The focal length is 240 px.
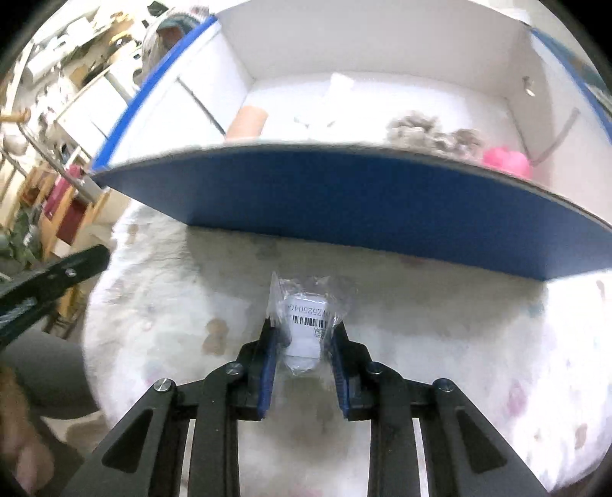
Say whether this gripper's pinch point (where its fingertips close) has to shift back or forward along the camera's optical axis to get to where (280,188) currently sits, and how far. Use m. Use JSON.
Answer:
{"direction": "back", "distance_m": 0.027}

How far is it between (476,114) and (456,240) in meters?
0.192

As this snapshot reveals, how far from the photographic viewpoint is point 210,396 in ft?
0.202

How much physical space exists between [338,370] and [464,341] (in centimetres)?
10.8

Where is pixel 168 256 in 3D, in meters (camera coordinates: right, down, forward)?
(-0.136, -0.009, 0.208)

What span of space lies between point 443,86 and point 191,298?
14.06 inches

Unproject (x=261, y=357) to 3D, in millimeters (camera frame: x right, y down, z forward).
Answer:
(-17, 36, 86)

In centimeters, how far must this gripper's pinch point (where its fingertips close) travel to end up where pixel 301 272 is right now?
5.5

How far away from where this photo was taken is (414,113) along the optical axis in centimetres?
18.2

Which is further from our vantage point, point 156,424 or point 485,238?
point 485,238

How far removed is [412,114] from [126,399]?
0.399 m

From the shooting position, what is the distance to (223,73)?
0.200 metres

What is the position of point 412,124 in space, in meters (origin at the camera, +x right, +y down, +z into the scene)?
(0.097, -0.126, 0.167)

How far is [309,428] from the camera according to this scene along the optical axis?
0.127 metres

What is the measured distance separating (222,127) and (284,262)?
19.0 cm

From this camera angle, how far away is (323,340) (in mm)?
118

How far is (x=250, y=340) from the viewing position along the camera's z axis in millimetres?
161

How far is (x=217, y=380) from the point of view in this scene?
0.227 ft

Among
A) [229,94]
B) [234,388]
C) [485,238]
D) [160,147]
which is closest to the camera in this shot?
[234,388]

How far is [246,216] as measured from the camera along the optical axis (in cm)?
15.6

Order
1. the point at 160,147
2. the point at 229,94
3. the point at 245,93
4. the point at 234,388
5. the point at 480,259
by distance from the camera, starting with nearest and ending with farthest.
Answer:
the point at 234,388 < the point at 480,259 < the point at 160,147 < the point at 229,94 < the point at 245,93

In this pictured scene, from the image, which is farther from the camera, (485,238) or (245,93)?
(245,93)

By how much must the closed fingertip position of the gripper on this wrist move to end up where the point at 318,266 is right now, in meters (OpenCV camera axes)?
(0.009, -0.035, 0.044)

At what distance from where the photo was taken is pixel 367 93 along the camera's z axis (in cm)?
20.3

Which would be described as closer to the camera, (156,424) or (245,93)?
(156,424)

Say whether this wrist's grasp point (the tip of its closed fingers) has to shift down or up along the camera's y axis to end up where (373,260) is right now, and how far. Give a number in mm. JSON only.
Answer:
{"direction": "up", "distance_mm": 40}

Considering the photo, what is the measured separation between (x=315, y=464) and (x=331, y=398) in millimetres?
51
